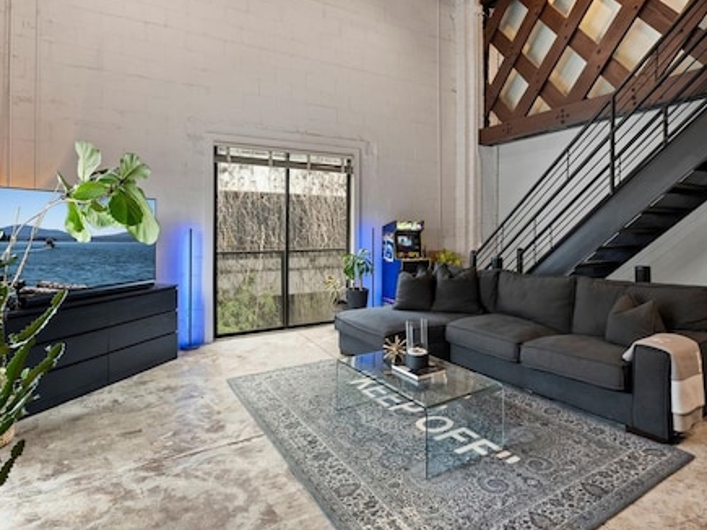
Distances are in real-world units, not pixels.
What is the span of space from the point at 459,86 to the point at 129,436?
6158 millimetres

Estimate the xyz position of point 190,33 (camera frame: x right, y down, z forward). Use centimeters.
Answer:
(-182, -266, 526)

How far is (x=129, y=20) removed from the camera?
499 cm

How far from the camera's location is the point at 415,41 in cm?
656

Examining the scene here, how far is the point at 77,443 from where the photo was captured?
3136mm

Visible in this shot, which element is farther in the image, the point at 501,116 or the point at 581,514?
the point at 501,116

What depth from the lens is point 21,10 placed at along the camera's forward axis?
4591 mm

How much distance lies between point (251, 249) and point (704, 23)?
5685mm

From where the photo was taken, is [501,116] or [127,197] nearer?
[127,197]

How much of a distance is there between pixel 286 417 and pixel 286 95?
4.05 meters

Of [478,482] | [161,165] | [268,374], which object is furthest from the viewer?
[161,165]

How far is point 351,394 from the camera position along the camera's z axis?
362cm

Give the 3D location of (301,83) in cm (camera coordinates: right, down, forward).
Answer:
(-64, -236, 582)

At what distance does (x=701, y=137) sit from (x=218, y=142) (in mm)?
4865

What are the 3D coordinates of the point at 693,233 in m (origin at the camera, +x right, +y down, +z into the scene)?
(3.55, -0.33, 4.28)

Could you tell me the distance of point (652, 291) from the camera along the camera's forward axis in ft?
10.6

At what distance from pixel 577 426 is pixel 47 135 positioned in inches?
211

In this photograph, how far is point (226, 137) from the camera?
5510 mm

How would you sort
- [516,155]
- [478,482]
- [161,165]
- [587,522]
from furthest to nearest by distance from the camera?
[516,155], [161,165], [478,482], [587,522]

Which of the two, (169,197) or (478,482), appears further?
(169,197)

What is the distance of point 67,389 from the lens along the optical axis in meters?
3.86

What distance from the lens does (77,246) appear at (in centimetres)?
427

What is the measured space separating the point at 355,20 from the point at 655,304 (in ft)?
17.2
